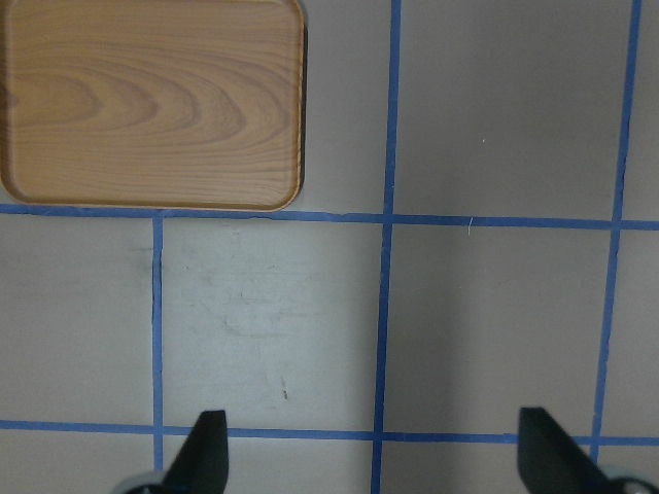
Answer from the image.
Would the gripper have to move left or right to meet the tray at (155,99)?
left
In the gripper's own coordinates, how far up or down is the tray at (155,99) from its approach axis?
172 mm up.
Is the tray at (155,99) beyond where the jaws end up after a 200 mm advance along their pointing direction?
Yes.
